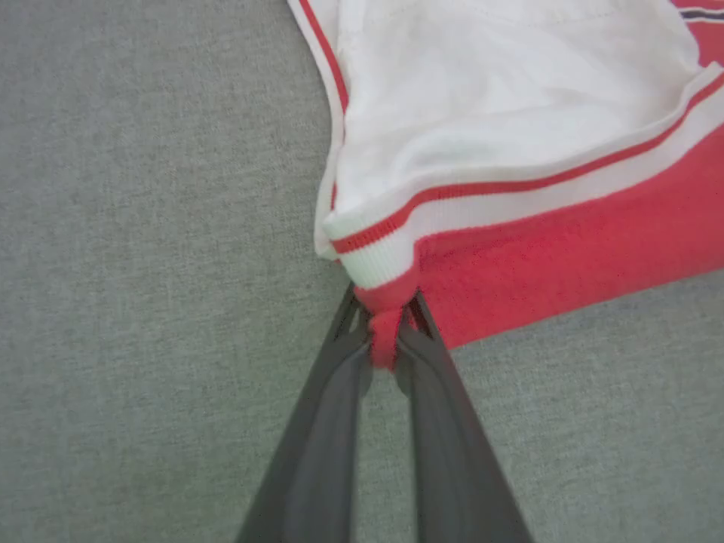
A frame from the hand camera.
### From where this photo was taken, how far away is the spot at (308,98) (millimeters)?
146 millimeters

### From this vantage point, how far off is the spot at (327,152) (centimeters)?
14.2 centimeters

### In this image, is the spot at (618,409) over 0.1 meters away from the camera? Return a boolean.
true

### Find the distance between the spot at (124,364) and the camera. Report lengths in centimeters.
13.3 centimeters

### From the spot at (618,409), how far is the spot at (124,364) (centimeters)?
17.8 centimeters

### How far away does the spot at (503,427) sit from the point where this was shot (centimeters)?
12.7 centimeters

